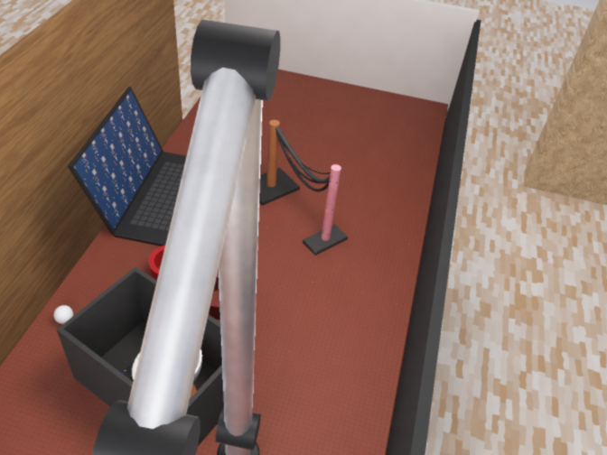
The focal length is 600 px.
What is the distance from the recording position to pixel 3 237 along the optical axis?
1.472 meters

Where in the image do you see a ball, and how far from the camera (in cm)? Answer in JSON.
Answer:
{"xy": [62, 313], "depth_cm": 128.6}

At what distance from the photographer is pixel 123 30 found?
1.805 m

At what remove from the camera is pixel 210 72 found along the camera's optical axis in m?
0.504

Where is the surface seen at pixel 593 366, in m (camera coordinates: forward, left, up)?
(2.404, -1.153, -0.555)

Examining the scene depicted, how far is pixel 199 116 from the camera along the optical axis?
19.70 inches

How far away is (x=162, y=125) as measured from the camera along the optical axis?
7.418ft

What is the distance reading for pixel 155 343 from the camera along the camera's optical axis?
0.460m

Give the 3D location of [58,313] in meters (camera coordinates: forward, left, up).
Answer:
(1.285, 0.534, -0.188)

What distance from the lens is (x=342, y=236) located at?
1552 mm

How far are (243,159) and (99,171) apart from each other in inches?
39.02

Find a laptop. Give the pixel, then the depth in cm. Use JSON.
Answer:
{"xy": [129, 174], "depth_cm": 157.9}

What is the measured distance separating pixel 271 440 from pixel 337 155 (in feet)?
3.039

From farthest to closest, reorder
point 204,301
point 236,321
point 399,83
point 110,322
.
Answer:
point 399,83, point 110,322, point 236,321, point 204,301

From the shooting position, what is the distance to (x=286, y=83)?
208.8 centimetres

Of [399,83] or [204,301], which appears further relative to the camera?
[399,83]

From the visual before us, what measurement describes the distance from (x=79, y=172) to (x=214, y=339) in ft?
1.766

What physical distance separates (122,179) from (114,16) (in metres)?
0.533

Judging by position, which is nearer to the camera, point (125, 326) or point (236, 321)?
point (236, 321)
